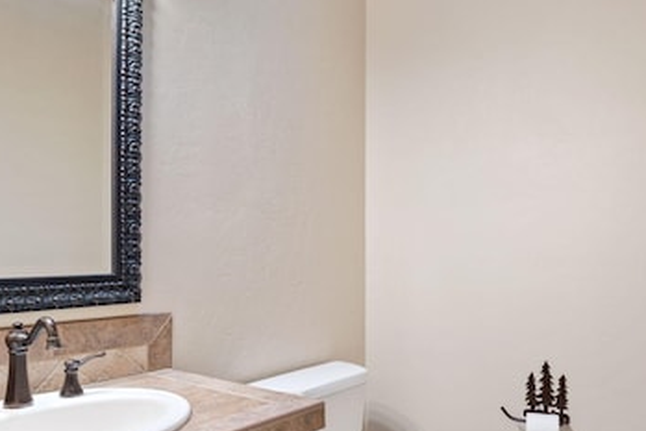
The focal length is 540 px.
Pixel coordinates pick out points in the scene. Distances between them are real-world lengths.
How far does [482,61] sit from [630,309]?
1009 mm

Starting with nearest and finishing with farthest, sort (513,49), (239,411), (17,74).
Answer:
(239,411) < (17,74) < (513,49)

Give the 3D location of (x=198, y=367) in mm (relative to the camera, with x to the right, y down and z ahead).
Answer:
(-363, 448, 1562)

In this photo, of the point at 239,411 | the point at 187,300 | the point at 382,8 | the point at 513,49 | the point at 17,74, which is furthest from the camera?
the point at 382,8

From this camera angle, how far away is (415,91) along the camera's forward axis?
2.18m

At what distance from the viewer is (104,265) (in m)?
1.36

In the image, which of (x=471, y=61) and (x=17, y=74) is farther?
(x=471, y=61)

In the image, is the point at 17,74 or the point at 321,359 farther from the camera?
the point at 321,359

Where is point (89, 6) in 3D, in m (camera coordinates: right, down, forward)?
(-0.58, -0.52, 1.38)

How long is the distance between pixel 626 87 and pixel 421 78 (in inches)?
29.3

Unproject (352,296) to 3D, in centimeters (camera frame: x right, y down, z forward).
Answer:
(12, 34, 220)

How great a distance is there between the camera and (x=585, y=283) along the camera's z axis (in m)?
1.75

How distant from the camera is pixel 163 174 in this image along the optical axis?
151cm

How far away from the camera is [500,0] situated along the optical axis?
1984 millimetres

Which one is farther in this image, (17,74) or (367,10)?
(367,10)

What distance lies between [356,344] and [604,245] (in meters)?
1.01

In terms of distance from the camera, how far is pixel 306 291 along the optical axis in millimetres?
1959

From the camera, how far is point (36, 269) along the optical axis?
4.09ft

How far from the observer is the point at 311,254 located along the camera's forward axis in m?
1.99

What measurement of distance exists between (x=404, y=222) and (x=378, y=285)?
0.95 feet

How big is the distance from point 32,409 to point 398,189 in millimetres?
1529

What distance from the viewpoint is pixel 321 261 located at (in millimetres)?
2037

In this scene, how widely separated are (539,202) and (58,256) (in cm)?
150
